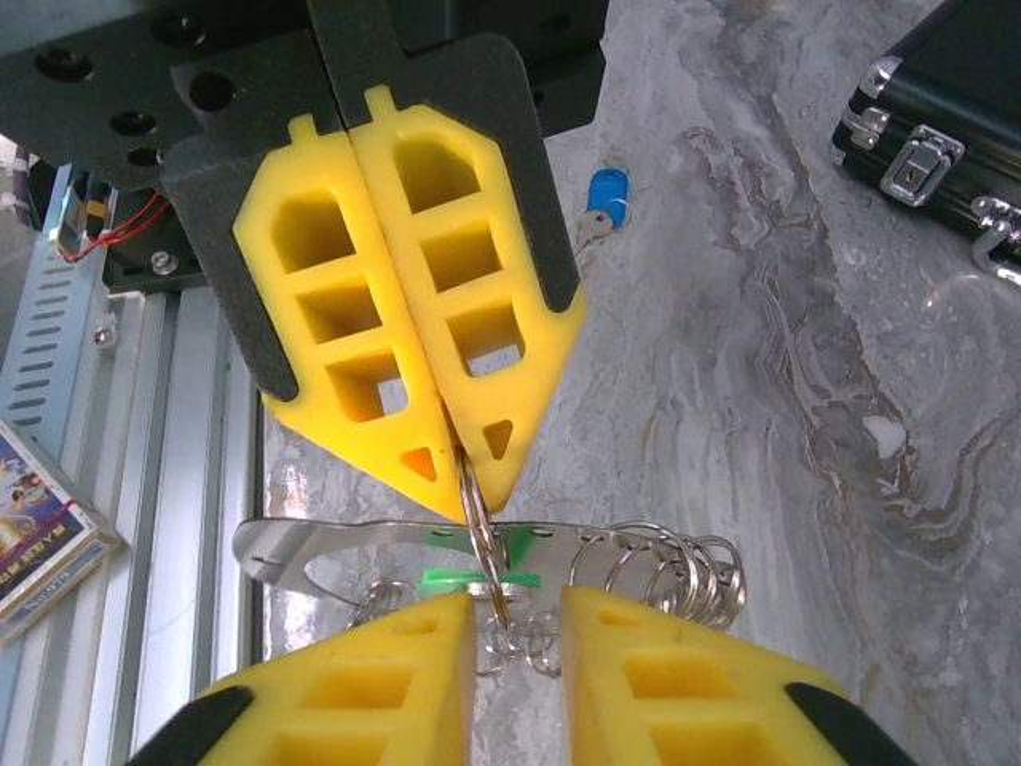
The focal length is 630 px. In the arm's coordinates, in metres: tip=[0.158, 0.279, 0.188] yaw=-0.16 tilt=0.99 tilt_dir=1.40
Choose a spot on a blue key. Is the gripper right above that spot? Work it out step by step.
Blue key: at (605, 197)
Spot straight below the gripper: (517, 708)
Error right in the picture ≈ 0.057 m
Error up in the picture ≈ 0.264 m
Picture right, in the arm's axes = (cos(yaw), sin(yaw)) = (cos(-0.16), sin(-0.16)) = (0.987, -0.159)
Picture up, in the arm's axes = (-sin(yaw), cos(yaw)) = (0.159, 0.987)
Move = error right * picture right + error up * picture up = 0.057 * (0.987, -0.159) + 0.264 * (0.159, 0.987) = (0.098, 0.252) m
Goal = tip + move = (0.158, 0.279) + (0.098, 0.252) = (0.256, 0.531) m
Distance to move = sqrt(0.098^2 + 0.252^2) = 0.270 m
Lined up (within 0.02 m)? 0.270 >= 0.02, so no
